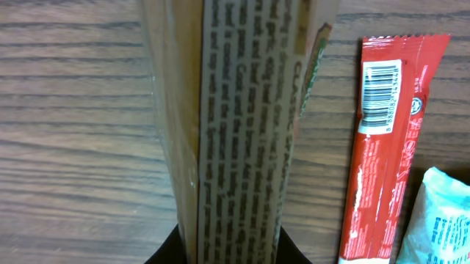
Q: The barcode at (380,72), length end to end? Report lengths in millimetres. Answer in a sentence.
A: A ruler laid along the barcode at (380,72) would read about 34mm.
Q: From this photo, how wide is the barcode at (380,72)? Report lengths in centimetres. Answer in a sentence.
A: Side to side, the width of the barcode at (380,72) is about 1.6cm.
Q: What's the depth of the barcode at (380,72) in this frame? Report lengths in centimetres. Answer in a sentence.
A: Seen from the camera, the barcode at (380,72) lies at a depth of 10.4cm.
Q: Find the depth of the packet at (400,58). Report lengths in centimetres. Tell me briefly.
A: The depth of the packet at (400,58) is 10.2cm.
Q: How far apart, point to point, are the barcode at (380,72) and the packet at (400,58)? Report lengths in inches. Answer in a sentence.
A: In the real scene, the barcode at (380,72) and the packet at (400,58) are separated by 0.4in, point to point.
